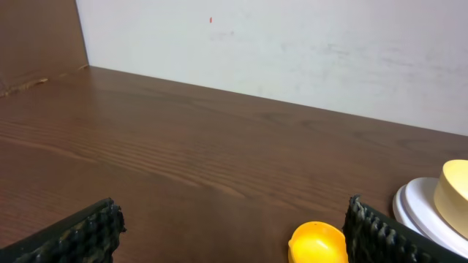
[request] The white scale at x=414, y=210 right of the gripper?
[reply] Yes
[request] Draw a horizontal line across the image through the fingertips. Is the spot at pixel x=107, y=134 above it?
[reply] Yes
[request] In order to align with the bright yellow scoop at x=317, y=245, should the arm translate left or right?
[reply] right
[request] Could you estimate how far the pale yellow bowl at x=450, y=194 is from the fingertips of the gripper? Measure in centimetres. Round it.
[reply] 29
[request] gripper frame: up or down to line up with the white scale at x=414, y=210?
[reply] down
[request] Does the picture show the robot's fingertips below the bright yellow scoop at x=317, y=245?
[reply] No
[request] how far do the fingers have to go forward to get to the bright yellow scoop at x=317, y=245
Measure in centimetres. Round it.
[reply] 11
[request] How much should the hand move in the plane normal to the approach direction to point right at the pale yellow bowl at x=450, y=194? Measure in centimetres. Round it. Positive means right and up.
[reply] (24, -10)
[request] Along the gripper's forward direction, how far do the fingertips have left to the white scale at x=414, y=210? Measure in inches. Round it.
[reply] 6
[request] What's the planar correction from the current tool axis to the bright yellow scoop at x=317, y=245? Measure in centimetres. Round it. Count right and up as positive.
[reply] (9, -15)
